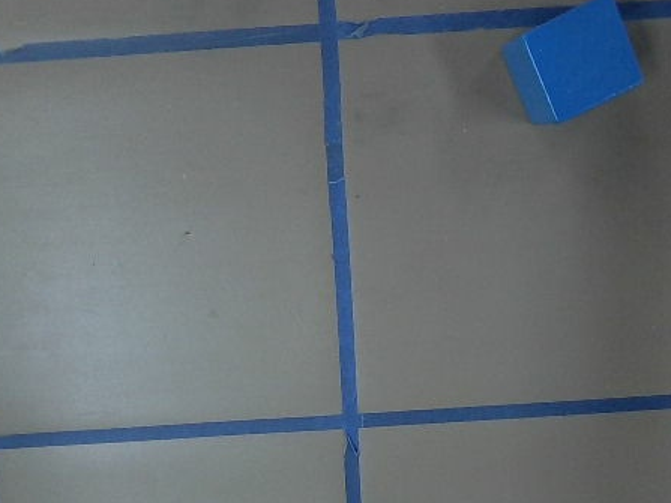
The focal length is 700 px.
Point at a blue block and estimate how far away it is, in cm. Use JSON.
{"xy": [571, 65], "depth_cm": 35.3}
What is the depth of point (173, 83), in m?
0.403
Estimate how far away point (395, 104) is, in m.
0.407
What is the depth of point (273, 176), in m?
0.417
